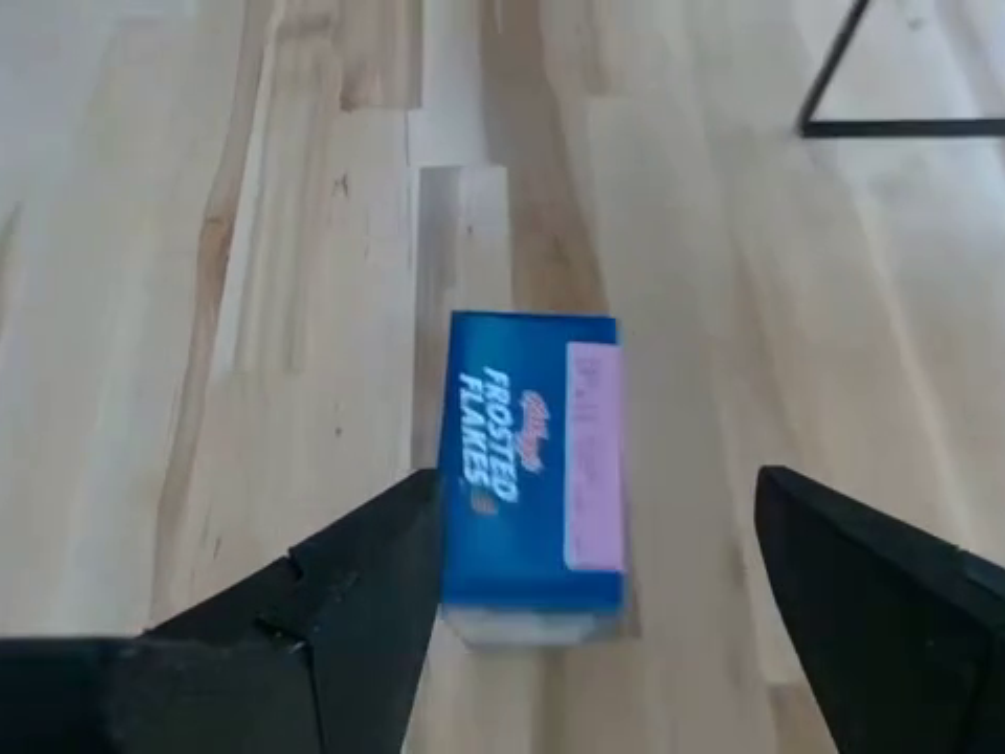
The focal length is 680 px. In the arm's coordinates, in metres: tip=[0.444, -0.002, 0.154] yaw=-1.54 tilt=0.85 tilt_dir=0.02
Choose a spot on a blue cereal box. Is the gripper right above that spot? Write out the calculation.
Blue cereal box: pixel (528, 442)
Spot straight below the gripper: (591, 553)
Error right in the picture: about -0.013 m
Error up in the picture: about 0.025 m
Picture right, in the arm's axes = (cos(yaw), sin(yaw)) = (cos(-1.54), sin(-1.54)) = (0.031, -1.000)
Picture up, in the arm's axes = (-sin(yaw), cos(yaw)) = (1.000, 0.031)
Move = error right * picture right + error up * picture up = -0.013 * (0.031, -1.000) + 0.025 * (1.000, 0.031) = (0.025, 0.014) m
Target = tip + move = (0.444, -0.002) + (0.025, 0.014) = (0.469, 0.012) m
Distance to move = sqrt(0.025^2 + 0.014^2) = 0.029 m
Lined up (within 0.02 m)? 0.029 >= 0.02, so no
